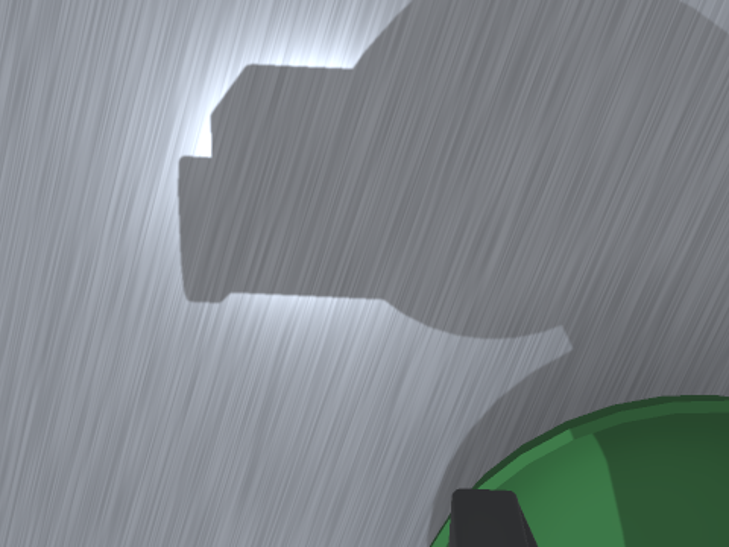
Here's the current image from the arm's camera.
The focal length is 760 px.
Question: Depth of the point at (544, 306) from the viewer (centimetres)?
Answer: 20.9 cm

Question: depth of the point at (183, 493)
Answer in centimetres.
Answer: 23.3 cm

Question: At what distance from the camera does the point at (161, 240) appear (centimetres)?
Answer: 21.2 cm

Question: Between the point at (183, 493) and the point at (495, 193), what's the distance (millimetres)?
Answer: 130 mm

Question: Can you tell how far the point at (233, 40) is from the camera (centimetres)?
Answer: 19.6 cm

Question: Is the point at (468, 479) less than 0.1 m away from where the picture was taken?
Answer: Nope

